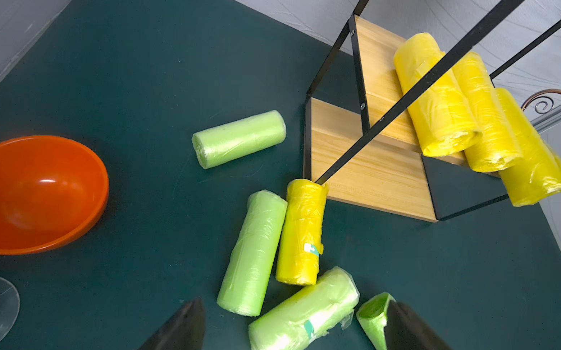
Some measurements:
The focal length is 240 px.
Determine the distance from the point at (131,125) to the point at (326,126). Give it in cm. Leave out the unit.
31
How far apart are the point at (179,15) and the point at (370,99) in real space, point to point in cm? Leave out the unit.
42
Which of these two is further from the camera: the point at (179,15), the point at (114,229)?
point at (179,15)
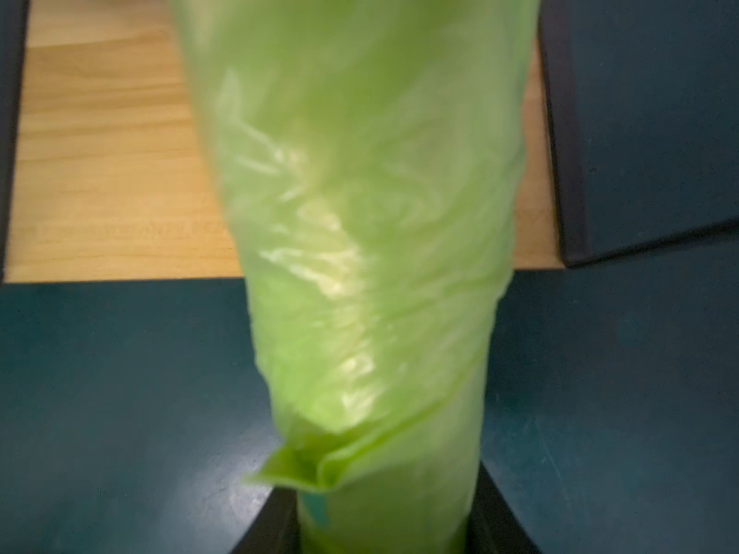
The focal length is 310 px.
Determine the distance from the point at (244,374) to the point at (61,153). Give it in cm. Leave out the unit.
15
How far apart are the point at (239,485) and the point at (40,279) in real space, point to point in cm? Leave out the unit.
15
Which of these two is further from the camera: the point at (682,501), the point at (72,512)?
point at (72,512)
